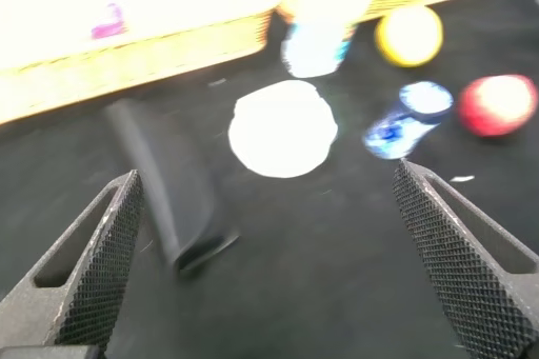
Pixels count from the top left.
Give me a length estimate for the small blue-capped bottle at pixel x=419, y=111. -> Estimated 9.4 centimeters.
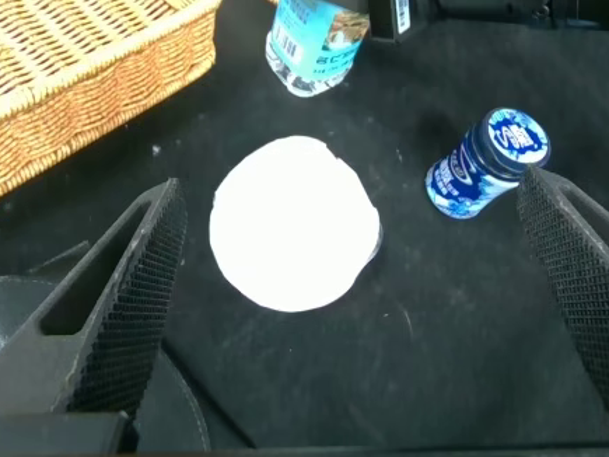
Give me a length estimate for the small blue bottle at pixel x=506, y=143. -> Estimated 8.6 centimeters.
